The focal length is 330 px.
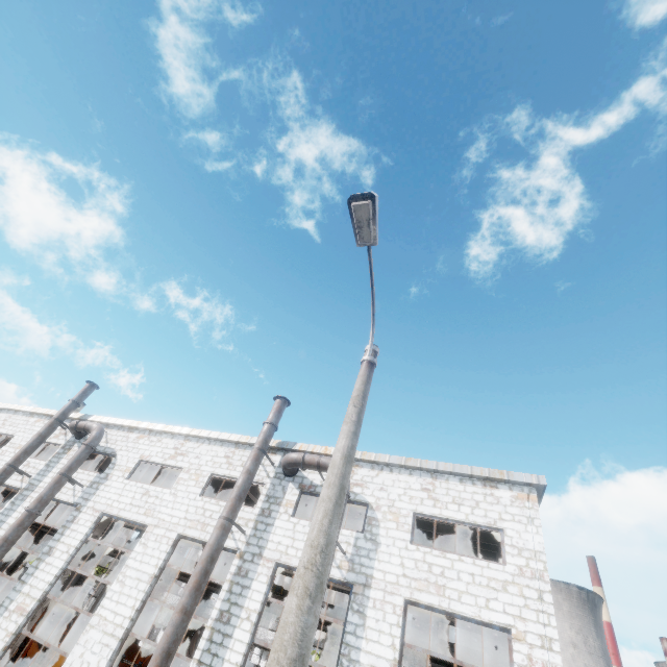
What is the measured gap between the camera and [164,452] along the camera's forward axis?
16.7m

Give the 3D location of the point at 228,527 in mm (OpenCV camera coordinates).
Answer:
(-3766, 6989, 11992)

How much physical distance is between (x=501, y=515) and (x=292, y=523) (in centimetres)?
741

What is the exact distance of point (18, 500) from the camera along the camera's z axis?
16656 mm

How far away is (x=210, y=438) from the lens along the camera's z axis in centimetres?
1647

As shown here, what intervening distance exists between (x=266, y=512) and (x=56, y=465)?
13017mm

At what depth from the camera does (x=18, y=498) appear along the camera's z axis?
55.0ft

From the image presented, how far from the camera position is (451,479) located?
40.7 ft

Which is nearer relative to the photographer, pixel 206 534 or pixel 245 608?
pixel 245 608

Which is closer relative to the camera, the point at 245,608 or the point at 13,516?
the point at 245,608

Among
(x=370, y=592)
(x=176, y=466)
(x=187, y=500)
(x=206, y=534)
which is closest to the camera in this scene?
(x=370, y=592)

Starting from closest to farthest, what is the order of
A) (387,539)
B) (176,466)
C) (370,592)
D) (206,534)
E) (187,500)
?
(370,592)
(387,539)
(206,534)
(187,500)
(176,466)

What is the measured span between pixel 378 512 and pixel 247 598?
519 centimetres

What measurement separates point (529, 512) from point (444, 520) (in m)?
2.76

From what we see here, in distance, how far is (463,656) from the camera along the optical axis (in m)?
21.0

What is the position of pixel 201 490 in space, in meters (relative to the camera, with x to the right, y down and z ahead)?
(-5.78, 6.87, 14.62)

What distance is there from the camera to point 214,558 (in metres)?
11.3

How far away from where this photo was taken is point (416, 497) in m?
12.2

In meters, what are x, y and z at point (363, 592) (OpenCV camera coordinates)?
(0.93, 8.15, 10.49)

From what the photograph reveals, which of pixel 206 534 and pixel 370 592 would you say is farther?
pixel 206 534

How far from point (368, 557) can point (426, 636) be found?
59.5 feet

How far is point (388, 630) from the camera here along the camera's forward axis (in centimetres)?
969

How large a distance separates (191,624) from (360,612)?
2521cm
